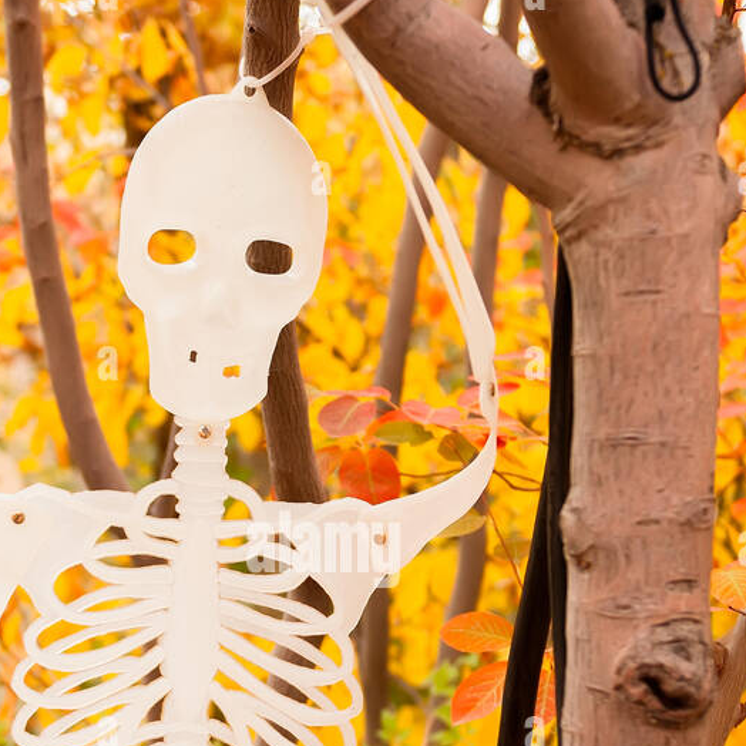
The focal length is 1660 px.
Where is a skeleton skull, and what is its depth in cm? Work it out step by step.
Position in the image: (217, 245)
Opposite edges: (201, 419), (241, 87)
Span in pixels = sqrt((241 - 201)^2 + (419 - 87)^2) = 334 px
Real span ≈ 15.3 cm
Distance from the camera = focal length * real span / span in pixels = 1660 * 15.3 / 334 = 76.0 cm
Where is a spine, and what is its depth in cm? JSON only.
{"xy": [187, 718], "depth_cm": 79.6}
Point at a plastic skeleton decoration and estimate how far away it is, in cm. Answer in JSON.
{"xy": [167, 665], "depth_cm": 79.3}
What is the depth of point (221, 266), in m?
0.763
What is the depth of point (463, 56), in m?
0.629
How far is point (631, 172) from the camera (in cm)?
63.3
